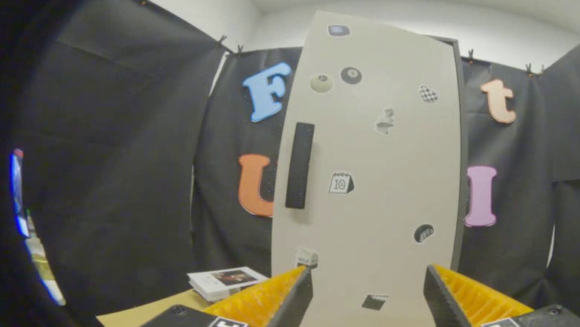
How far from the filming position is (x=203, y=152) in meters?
1.258

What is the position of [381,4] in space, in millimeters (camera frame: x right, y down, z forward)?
(660, -1701, 1654)

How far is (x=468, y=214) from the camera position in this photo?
825 millimetres

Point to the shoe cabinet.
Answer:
[368,180]

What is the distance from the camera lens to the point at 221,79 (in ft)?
4.514

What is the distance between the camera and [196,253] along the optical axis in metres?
1.183

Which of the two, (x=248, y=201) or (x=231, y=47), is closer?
(x=248, y=201)

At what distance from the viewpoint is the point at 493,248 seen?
732 millimetres

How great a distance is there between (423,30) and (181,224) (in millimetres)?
2193

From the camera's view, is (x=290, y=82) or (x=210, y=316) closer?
(x=210, y=316)

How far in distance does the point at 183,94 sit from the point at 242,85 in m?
0.349

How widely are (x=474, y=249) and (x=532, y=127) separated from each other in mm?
774

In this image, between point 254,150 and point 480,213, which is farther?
point 254,150

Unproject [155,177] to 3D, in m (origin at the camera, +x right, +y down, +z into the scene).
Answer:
(-0.690, 0.062, 1.086)

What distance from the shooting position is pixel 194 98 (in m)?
1.277

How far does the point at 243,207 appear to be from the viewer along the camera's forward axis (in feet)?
3.618

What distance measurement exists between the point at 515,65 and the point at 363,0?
157.6 centimetres

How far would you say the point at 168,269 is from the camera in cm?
104.5
